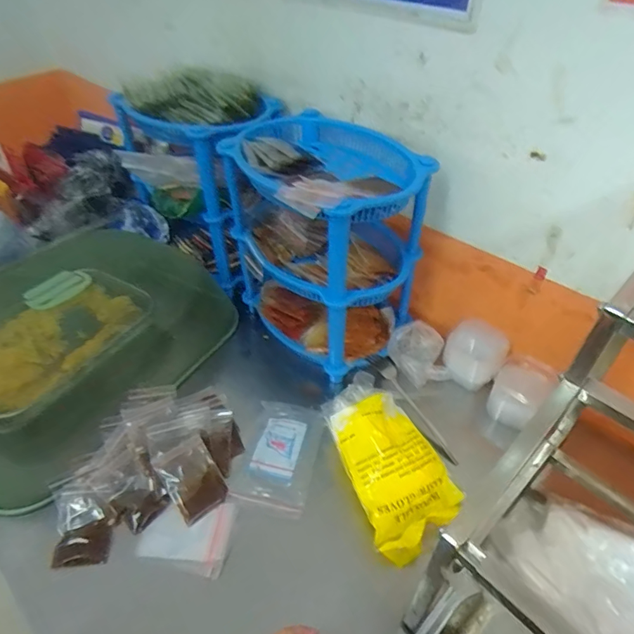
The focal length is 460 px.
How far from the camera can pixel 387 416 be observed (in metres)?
0.612

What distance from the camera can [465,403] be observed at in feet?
2.396

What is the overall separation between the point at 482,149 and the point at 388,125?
0.145 metres

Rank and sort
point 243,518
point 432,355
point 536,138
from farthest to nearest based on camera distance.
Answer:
point 432,355 → point 243,518 → point 536,138

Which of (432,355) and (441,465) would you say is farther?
(432,355)

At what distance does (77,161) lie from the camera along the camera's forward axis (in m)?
0.904

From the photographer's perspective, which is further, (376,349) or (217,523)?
(376,349)

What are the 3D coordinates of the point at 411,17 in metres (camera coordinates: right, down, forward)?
(0.112, -0.354, 0.542)

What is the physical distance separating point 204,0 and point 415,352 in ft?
2.298

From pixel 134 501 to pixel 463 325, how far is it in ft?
1.714

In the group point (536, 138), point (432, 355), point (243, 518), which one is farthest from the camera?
point (432, 355)

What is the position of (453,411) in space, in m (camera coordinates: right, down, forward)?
(0.219, 0.151, 0.737)

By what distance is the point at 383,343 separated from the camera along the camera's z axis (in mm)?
748

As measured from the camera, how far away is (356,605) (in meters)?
0.500

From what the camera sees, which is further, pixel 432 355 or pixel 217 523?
pixel 432 355

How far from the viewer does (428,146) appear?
0.599 metres

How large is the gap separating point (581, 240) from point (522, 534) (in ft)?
1.180

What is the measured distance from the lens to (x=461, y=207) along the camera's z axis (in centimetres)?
62.5

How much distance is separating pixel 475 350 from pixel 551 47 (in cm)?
41.5

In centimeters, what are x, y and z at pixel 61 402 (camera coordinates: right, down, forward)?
(-38.0, 12.8, 68.2)

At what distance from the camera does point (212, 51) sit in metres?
0.949

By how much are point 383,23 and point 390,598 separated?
0.673m

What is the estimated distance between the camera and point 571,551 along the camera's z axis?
0.518 metres
